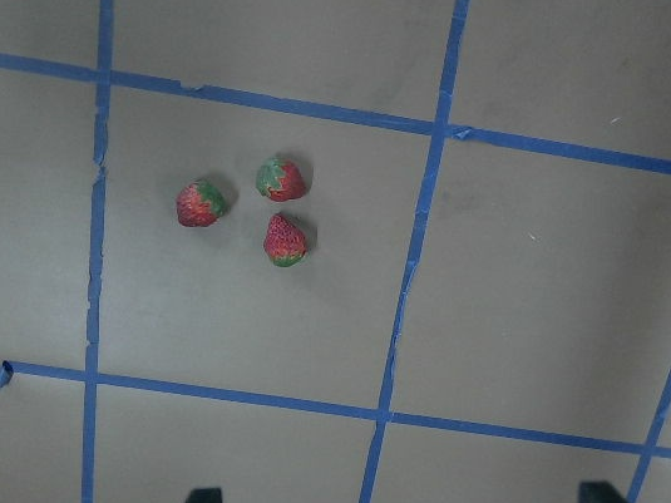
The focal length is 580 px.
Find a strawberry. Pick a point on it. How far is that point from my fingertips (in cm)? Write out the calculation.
Where the fingertips would meet: at (397, 498), depth ≈ 16.0 cm
Strawberry: at (285, 242), depth ≈ 42.2 cm
Ahead = object depth − fingertip depth = 42.2 − 16.0 = 26.2 cm
Right of the fingertips ≈ -6.1 cm
Down from the fingertips ≈ -9.1 cm
Total distance = √(ahead² + right² + down²) = √(26.2² + (-6.1)² + (-9.1)²) = 28.4 cm
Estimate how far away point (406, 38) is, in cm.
40.9
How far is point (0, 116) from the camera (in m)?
0.418
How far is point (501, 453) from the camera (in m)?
0.505
